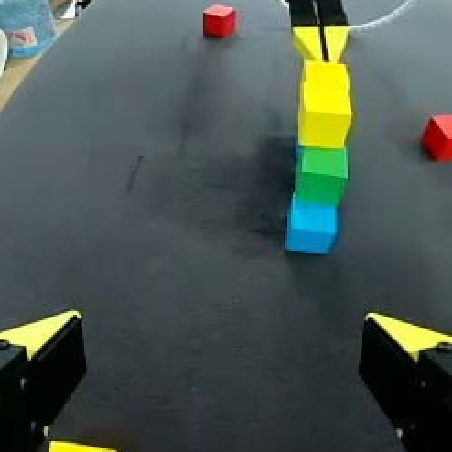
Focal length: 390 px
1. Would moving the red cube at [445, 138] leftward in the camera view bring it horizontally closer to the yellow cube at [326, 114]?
yes
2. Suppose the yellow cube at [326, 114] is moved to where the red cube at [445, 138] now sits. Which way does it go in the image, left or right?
right
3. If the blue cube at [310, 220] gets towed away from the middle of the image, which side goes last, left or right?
left
